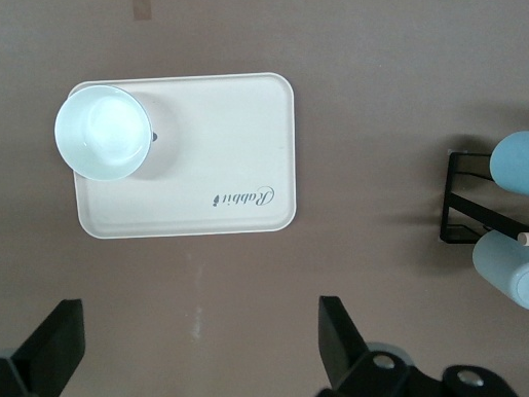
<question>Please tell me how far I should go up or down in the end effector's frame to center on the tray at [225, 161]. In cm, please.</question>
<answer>up 1.7</answer>
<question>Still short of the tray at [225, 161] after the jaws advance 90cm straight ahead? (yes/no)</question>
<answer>no</answer>
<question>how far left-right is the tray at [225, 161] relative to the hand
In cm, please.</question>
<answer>right 0.6</answer>
